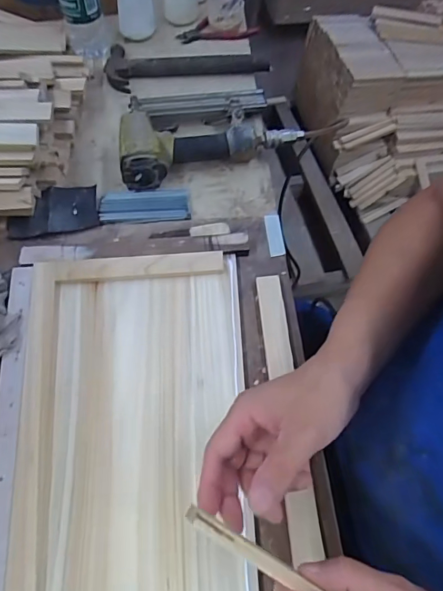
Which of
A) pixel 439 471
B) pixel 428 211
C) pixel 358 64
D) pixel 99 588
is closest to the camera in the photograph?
pixel 439 471

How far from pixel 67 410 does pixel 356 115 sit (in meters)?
1.18

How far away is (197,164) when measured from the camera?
23.07 inches

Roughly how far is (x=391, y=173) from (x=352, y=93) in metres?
0.26

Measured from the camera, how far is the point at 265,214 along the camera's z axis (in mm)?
554

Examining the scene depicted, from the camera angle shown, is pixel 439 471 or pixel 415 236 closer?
pixel 439 471

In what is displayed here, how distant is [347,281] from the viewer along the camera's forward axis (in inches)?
48.08

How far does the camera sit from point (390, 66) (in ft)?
3.96

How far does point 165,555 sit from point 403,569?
0.20 m

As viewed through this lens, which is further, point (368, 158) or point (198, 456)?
point (368, 158)

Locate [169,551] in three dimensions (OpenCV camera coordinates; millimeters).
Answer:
(-49, 235, 394)

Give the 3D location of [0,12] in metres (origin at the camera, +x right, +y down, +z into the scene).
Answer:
(-0.391, -0.502, 0.680)

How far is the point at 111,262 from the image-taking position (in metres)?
0.49

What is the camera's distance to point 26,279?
1.580 ft

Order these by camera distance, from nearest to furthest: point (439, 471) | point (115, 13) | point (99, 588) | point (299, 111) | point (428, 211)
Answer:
point (439, 471), point (99, 588), point (428, 211), point (115, 13), point (299, 111)

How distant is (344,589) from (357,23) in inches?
56.53

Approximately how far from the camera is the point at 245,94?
24.61 inches

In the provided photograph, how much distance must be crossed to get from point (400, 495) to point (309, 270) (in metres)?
0.91

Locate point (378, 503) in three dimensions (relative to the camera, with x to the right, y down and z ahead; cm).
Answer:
(13.5, 17.8, 37.5)

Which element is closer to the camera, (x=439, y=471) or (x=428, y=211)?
(x=439, y=471)

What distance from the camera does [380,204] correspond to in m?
1.30

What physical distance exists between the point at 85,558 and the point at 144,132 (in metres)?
0.49

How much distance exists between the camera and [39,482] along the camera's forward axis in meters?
0.40
